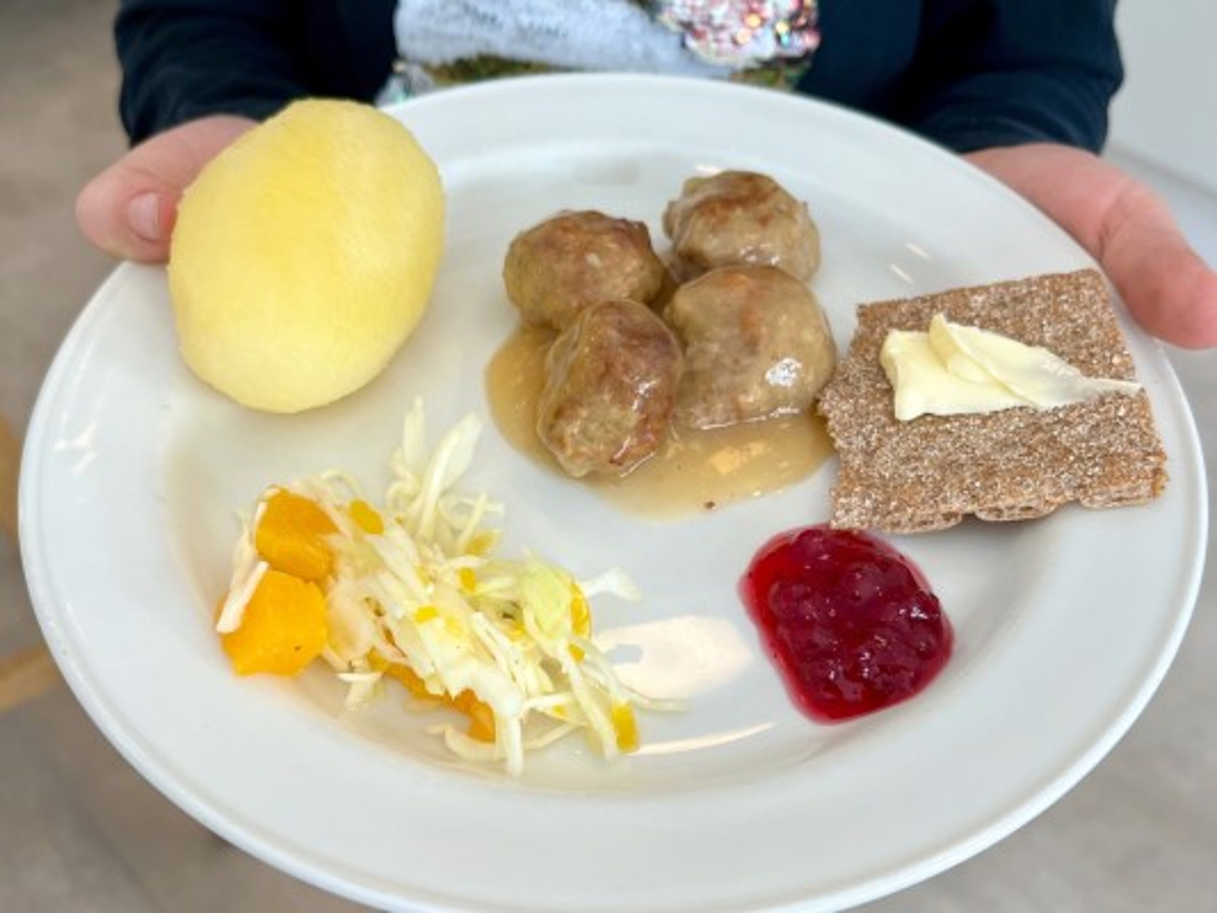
Question: Estimate depth: the meatball located at <608, 389>. No need to be exact.
Answer: From the look of it, the meatball located at <608, 389> is 41 cm from the camera.

Question: distance from the shredded white cabbage located at <462, 608> to the peeled potato located at <307, 254>? No need to be exact.
Answer: Going straight from the shredded white cabbage located at <462, 608> to the peeled potato located at <307, 254> covers 8 cm.

Question: Determine the distance from the meatball located at <608, 389> to the butter pat located at <980, 373>. No need to be exact.
Answer: The meatball located at <608, 389> and the butter pat located at <980, 373> are 8 cm apart.

Question: Relative to the camera, is the surface at <729, 33> nearer than the shredded white cabbage? Write 1 for yes and 0 for no.
Answer: 0

Question: Where along the depth axis is the peeled potato located at <307, 254>, counting from the camera? No need to be exact.
Answer: The camera sees the peeled potato located at <307, 254> at a depth of 41 cm.

Question: How far back is the surface at <587, 69> relative to the surface at <1049, 338>, as seen by the camera? No need to be exact.
Answer: Along the viewing axis, the surface at <587, 69> lies beyond the surface at <1049, 338> by 9 cm.

